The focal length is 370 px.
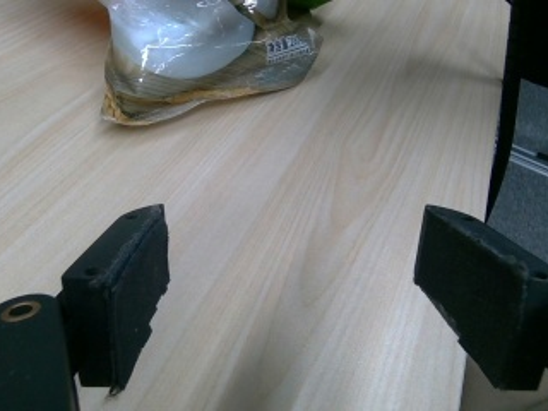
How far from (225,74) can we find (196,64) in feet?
0.060

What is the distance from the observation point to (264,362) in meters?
0.141

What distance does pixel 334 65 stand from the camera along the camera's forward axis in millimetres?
262

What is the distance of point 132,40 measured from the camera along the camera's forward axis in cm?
18.4

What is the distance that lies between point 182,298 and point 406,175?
0.139 metres

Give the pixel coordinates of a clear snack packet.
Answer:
[189,43]

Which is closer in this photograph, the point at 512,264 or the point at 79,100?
the point at 512,264

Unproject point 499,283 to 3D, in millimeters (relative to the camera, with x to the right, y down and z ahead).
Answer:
(44, 15, 74)

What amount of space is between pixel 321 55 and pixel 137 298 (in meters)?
0.237

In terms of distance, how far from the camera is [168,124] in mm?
204

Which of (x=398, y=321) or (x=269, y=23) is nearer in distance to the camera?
(x=398, y=321)

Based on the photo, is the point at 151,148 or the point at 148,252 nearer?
the point at 148,252

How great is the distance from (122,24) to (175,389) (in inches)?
6.70

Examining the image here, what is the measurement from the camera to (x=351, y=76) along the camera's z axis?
0.258m

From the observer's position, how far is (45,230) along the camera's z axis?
6.17 inches

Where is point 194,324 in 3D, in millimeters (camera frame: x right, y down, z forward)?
(-31, 47, 144)

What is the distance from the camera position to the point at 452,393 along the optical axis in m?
0.146

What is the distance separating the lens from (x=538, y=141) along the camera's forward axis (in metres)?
1.275
